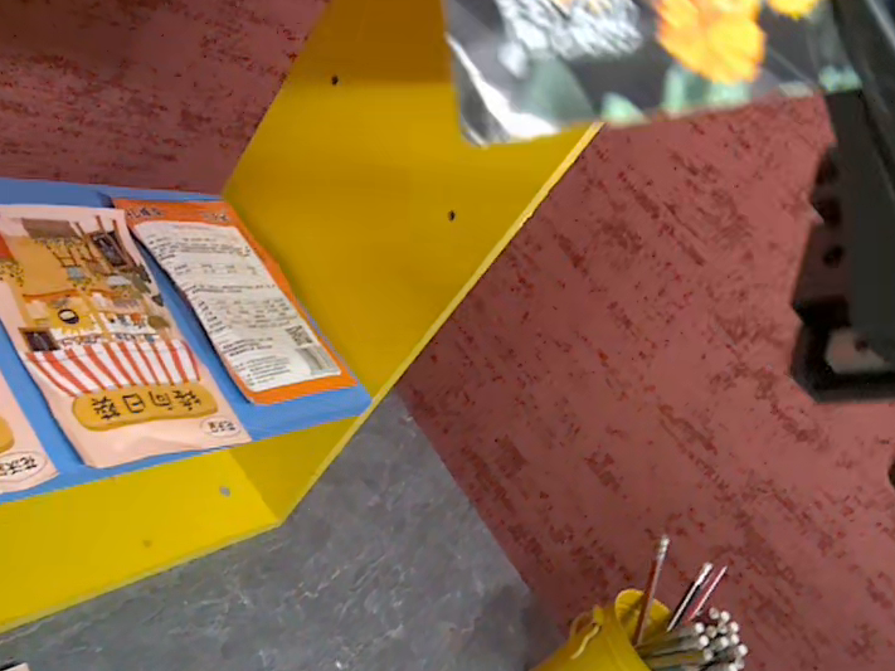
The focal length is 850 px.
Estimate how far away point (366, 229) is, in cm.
58.1
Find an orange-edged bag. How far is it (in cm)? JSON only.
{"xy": [273, 349], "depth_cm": 55.1}
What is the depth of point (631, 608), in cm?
69.5
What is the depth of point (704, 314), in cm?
76.7
